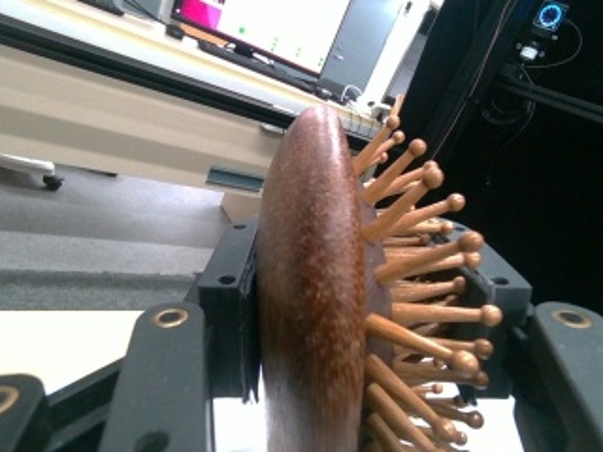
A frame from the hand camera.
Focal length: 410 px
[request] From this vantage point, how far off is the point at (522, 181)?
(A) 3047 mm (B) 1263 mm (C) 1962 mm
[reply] B
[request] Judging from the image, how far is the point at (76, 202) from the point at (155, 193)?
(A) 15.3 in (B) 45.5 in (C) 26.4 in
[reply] A
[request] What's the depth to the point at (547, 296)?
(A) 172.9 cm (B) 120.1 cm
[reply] B
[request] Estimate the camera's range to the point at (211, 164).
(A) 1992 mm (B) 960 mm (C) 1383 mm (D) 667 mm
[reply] C
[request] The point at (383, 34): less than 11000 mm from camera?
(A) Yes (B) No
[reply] A
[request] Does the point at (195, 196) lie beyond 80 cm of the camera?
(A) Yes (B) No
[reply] A
